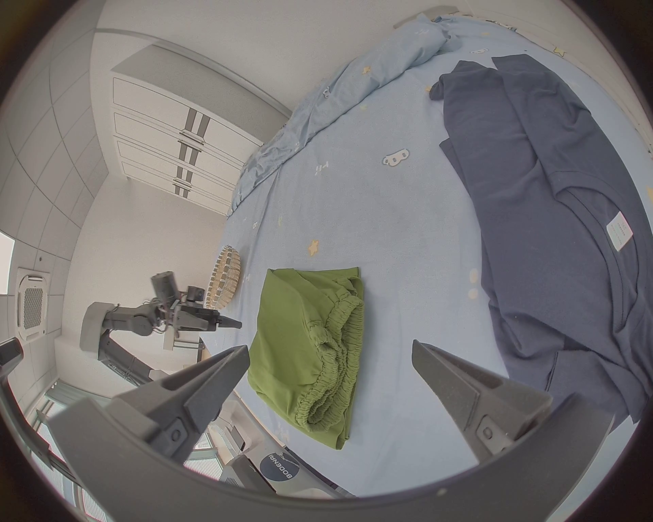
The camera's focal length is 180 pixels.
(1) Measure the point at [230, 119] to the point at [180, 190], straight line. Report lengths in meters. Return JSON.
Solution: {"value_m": 1.403}
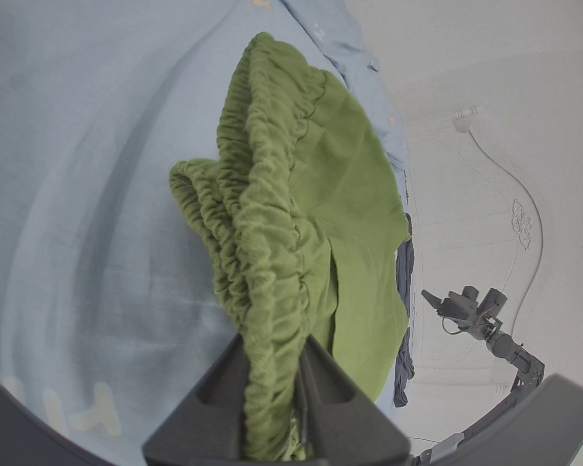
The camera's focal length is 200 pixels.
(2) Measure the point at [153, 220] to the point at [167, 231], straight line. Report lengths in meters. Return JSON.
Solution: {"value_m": 0.008}
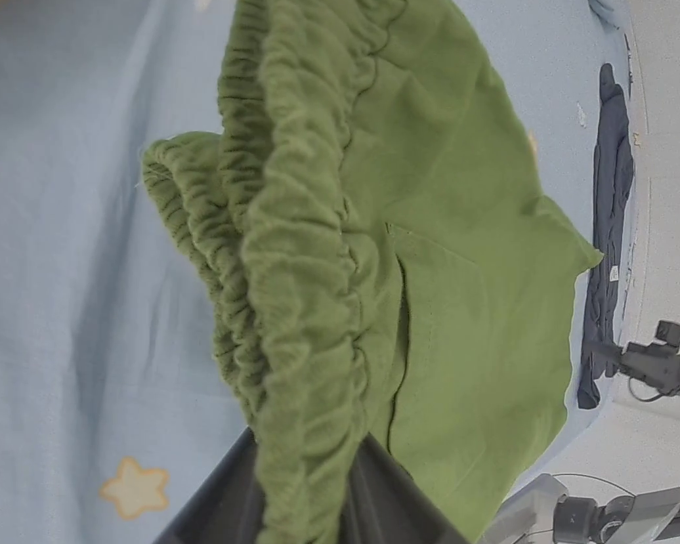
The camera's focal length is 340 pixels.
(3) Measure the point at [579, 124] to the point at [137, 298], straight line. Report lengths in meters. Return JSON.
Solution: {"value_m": 0.591}
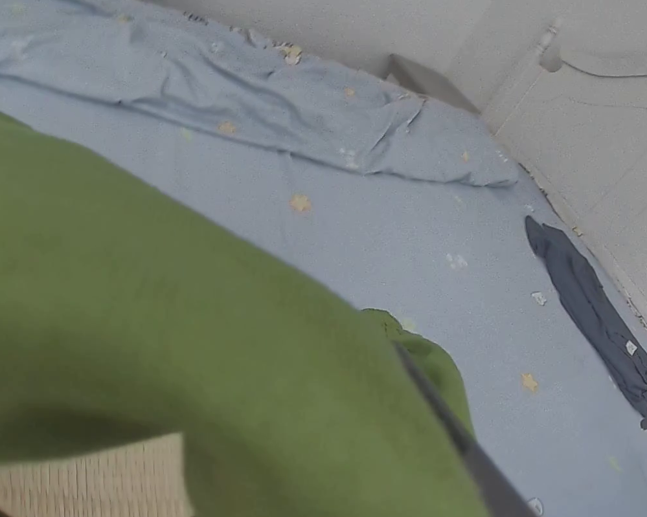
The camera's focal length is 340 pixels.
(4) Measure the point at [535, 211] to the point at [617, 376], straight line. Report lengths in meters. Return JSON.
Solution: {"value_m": 0.563}
